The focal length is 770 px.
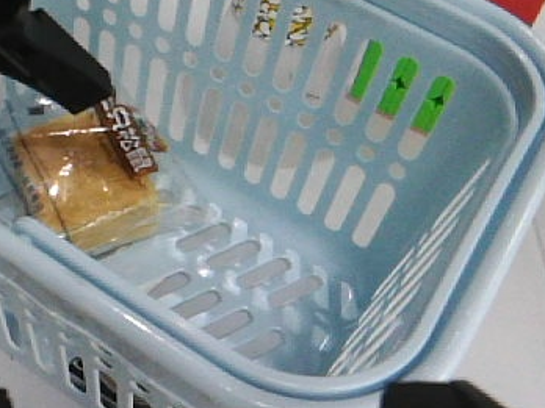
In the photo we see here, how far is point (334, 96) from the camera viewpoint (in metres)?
0.408

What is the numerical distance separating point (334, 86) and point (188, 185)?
13.3 centimetres

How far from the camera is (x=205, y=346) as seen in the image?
0.230 meters

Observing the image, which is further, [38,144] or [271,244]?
[271,244]

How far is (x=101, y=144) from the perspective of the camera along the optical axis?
1.426 feet

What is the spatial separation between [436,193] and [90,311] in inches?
8.63

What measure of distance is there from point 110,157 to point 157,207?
3.9 centimetres

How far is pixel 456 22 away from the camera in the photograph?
0.358 m

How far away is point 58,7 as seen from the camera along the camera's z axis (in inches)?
18.05

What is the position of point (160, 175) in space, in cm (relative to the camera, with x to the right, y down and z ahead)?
(-7.3, -1.9, 49.8)

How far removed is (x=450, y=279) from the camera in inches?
10.44

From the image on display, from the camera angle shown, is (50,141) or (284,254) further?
(284,254)

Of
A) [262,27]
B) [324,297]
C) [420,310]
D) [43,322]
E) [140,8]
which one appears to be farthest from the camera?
[324,297]

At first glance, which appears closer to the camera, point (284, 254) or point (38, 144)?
point (38, 144)

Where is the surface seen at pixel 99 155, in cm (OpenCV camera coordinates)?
(-9.8, -2.8, 43.1)

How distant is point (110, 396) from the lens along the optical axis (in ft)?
1.221

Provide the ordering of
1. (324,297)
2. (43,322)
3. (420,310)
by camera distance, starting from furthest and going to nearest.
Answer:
(324,297) → (43,322) → (420,310)

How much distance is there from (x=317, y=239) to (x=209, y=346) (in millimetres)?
254

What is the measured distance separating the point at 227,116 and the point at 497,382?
0.219m

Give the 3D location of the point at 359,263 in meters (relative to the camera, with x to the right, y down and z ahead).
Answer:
(0.051, 0.036, 0.470)

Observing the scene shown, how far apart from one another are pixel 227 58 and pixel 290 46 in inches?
1.63

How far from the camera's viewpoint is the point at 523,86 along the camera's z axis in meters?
0.344

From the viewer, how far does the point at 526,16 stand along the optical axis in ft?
1.741
